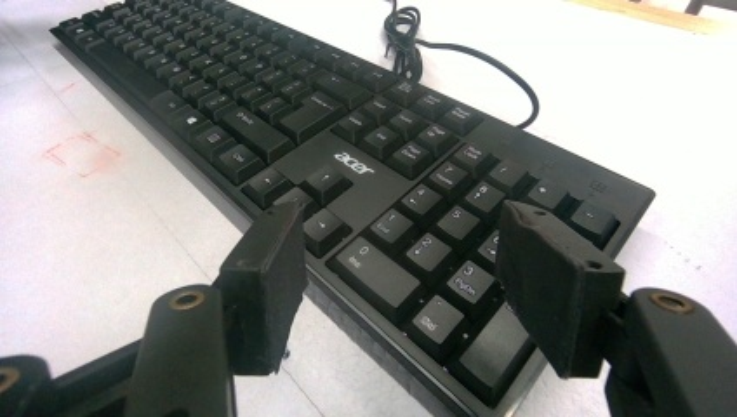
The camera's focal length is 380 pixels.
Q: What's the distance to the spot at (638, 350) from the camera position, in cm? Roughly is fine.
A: 6 centimetres
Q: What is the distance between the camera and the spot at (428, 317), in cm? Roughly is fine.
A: 13 centimetres
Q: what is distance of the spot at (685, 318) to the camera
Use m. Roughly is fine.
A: 0.06 metres
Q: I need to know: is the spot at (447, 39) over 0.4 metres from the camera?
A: No
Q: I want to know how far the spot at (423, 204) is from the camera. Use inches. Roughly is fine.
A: 6 inches
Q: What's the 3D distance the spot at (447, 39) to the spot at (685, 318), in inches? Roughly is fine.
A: 11 inches
